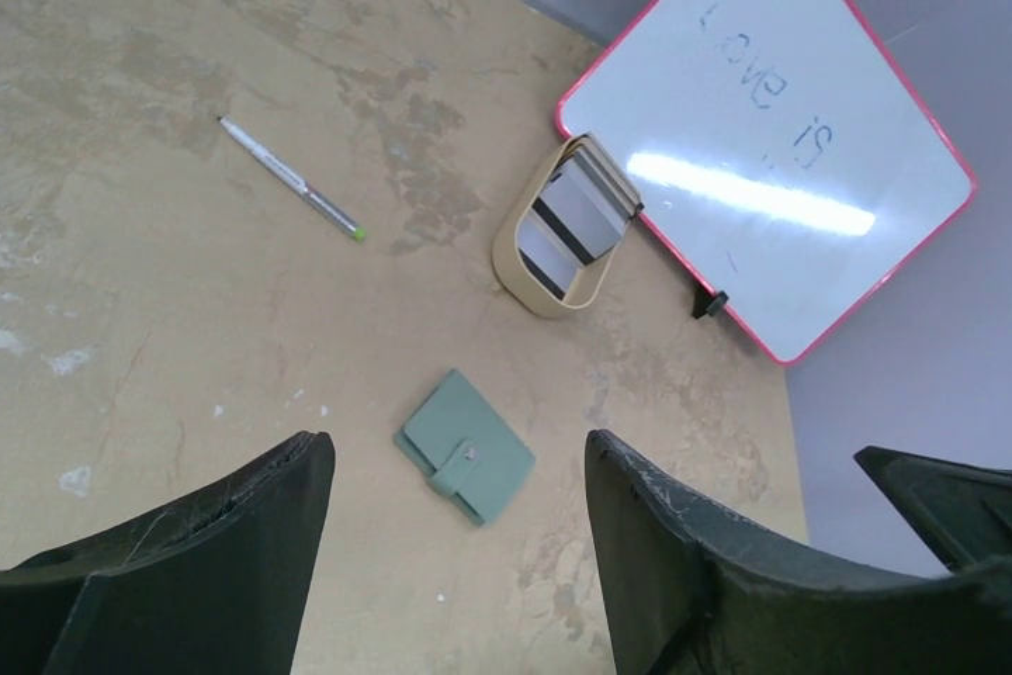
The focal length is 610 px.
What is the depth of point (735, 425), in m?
0.71
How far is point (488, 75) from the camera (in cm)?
60.7
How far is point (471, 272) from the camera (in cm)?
53.7
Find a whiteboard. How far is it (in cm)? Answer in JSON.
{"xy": [754, 113], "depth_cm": 64.4}
